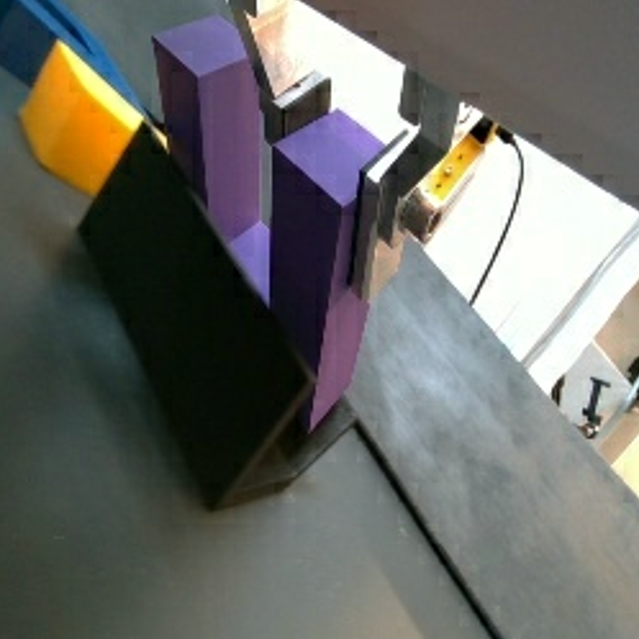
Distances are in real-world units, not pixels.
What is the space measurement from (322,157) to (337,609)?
0.422ft

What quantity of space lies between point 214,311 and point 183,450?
1.52 inches

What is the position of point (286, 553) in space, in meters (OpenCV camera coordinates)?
(-0.013, 0.068, 0.155)

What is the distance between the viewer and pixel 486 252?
0.55 m

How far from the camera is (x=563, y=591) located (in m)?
0.33

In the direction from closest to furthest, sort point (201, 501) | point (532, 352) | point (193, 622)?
point (193, 622) → point (201, 501) → point (532, 352)

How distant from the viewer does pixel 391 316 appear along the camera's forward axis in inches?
16.81

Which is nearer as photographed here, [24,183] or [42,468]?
[42,468]

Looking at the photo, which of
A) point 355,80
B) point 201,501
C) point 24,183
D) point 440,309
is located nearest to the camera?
point 201,501

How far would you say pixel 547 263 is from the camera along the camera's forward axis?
51.4 cm

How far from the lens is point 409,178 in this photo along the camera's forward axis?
0.11 metres

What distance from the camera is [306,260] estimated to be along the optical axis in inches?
5.18

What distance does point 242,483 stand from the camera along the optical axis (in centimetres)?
14.5

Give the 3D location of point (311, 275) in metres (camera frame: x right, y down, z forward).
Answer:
(-0.003, -0.011, 0.133)

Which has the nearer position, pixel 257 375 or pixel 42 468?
pixel 42 468

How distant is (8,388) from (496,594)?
0.34m

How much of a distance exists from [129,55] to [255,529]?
445 mm

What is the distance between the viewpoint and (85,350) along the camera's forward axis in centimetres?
13.3

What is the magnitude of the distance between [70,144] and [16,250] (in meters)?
0.07

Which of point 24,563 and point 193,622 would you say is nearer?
point 24,563

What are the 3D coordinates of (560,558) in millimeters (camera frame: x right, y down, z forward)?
(202, 150, 339)

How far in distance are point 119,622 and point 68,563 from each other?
0.049ft

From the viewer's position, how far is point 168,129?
0.17m
